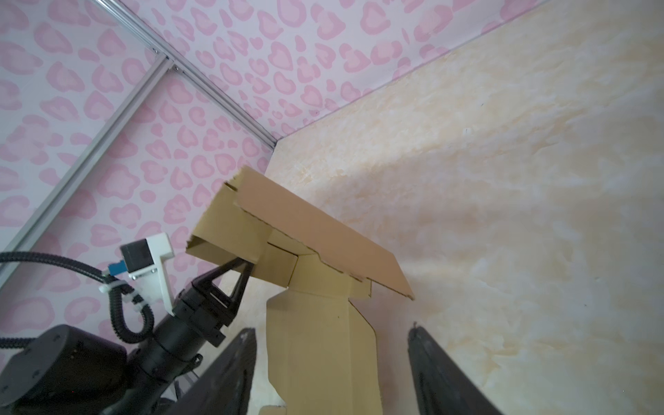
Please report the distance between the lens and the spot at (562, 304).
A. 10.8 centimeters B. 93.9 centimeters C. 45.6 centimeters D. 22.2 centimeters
D
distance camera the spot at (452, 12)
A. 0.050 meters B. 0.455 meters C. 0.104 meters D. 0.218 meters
B
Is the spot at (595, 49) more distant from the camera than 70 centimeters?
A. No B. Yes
A
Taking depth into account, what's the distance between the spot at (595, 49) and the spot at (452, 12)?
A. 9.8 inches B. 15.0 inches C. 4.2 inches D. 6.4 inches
A
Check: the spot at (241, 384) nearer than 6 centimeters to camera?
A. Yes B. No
B
